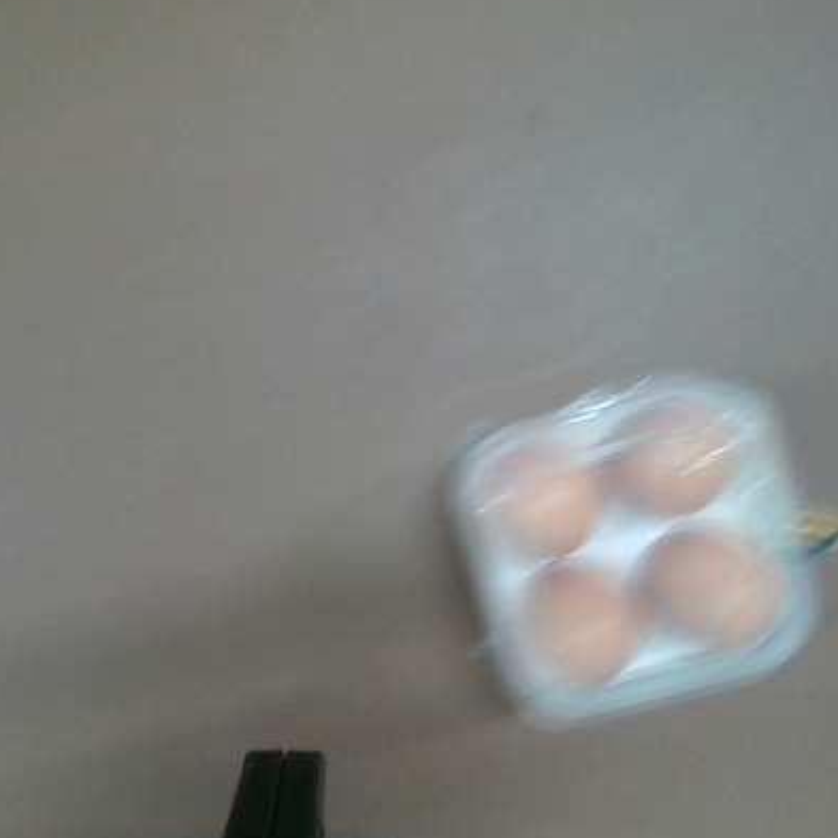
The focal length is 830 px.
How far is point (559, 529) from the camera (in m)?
0.282
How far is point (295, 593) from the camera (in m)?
0.333
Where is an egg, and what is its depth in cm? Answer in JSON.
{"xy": [711, 583], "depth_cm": 27.4}
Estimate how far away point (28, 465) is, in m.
0.338
